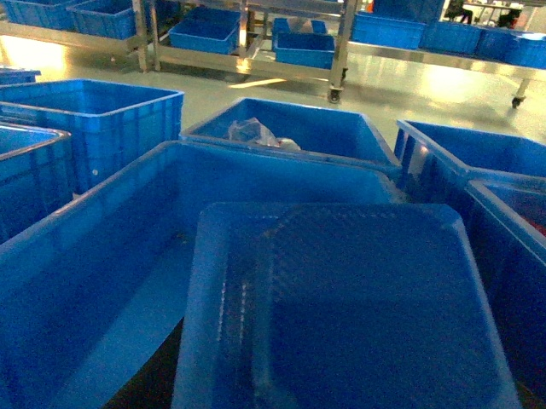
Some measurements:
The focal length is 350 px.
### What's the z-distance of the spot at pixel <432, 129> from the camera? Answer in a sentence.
Seen from the camera, the spot at pixel <432, 129> lies at a depth of 92.6 cm.

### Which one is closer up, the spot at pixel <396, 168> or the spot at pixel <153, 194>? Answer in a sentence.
Of the spot at pixel <396, 168> and the spot at pixel <153, 194>, nearest the camera position is the spot at pixel <153, 194>.

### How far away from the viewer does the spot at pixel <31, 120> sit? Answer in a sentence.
The spot at pixel <31, 120> sits 59.4 cm from the camera.

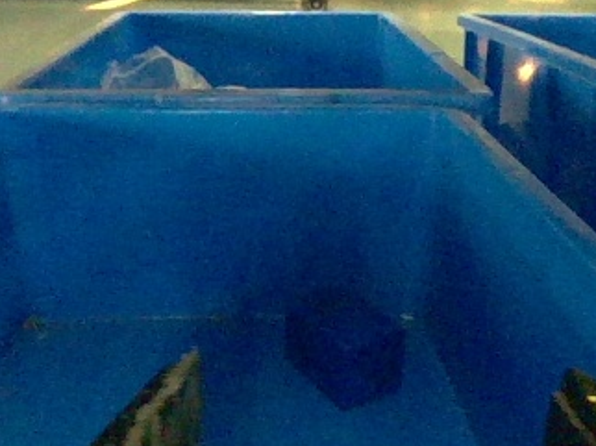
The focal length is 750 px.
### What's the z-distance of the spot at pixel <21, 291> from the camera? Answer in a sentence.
Seen from the camera, the spot at pixel <21, 291> lies at a depth of 52.1 cm.

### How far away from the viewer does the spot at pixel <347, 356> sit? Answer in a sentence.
The spot at pixel <347, 356> sits 43.5 cm from the camera.

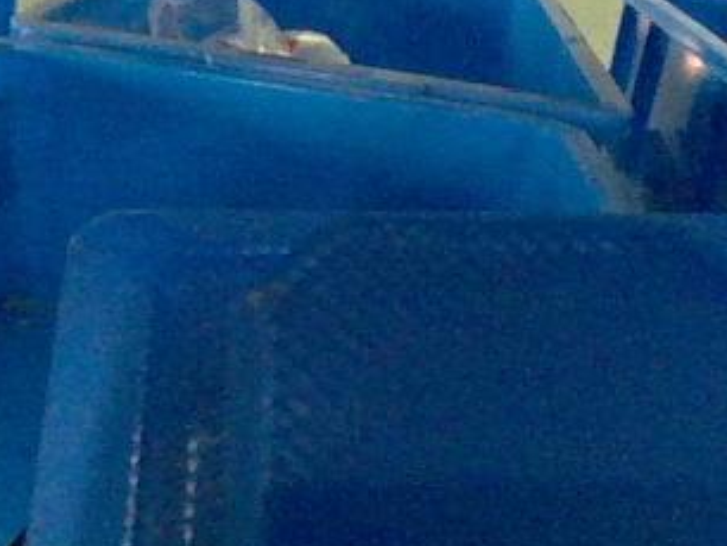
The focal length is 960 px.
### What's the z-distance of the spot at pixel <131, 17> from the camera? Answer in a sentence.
Seen from the camera, the spot at pixel <131, 17> lies at a depth of 72.0 cm.

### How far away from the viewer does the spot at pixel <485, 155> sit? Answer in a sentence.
The spot at pixel <485, 155> sits 51.5 cm from the camera.

